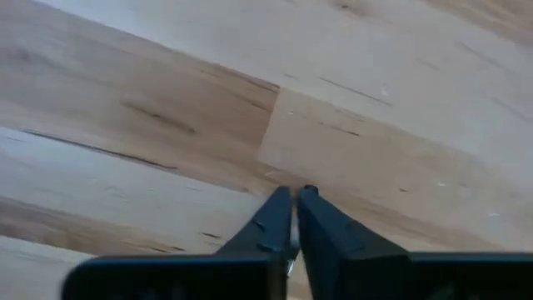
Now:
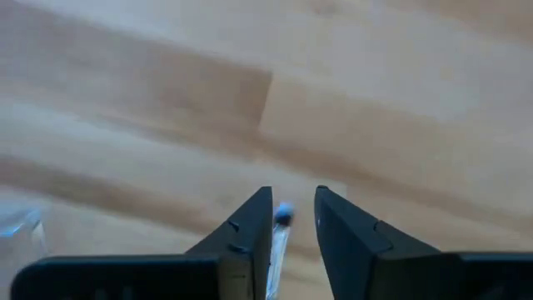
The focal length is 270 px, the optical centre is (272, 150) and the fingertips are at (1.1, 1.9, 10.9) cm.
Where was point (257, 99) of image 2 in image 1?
[258, 120]
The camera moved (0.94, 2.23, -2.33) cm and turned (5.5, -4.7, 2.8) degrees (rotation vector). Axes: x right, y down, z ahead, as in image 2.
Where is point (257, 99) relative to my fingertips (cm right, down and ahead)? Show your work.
Same point in image 1: (258, 120)
Lens distortion: small
With the camera's turn undone = (258, 120) rotated by (-5.5, 4.7, -2.8) degrees = (279, 146)
Parallax in y = 146 − 99 = 47 px
Pixels from centre = 146 − 150 = -4 px
Depth = (focal length × move down − pixels from centre × move ahead) ÷ parallax = (270 × 2.23 − (-4) × (-2.33)) ÷ 47 = (602.1 − 9.32) ÷ 47 = 592.78 ÷ 47 = 12.6 cm
Right of the camera = (x − centre x) × depth ÷ focal length = (257 − 272) × 12.6 ÷ 270 = -0.7 cm
Down from the camera = (y − centre y) × depth ÷ focal length = (99 − 150) × 12.6 ÷ 270 = -2.4 cm
From the fingertips = (right, down, depth) − fingertips = (-0.7, -2.4, 12.6) − (1.1, 1.9, 10.9) = (-1.8, -4.3, 1.7) cm
Between the fingers? no
